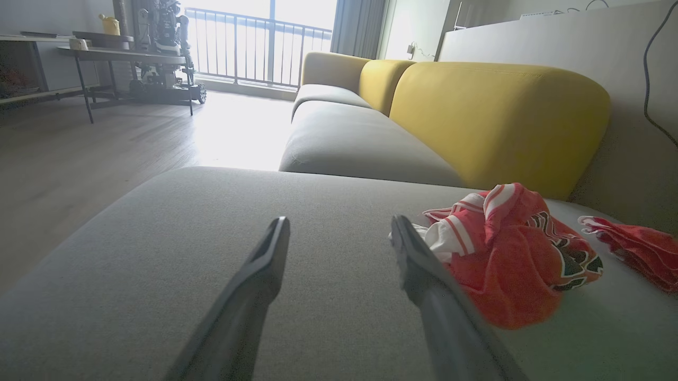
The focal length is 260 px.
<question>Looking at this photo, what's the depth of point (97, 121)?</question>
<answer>Somewhere near 1634mm.</answer>
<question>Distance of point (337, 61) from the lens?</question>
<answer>2435mm or so.</answer>
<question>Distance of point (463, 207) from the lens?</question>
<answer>The depth is 310mm.</answer>
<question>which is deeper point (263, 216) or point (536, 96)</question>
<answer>Point (536, 96).</answer>
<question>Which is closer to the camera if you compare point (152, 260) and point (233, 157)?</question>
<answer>Point (152, 260) is closer to the camera.</answer>
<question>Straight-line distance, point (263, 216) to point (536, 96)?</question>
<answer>730mm</answer>
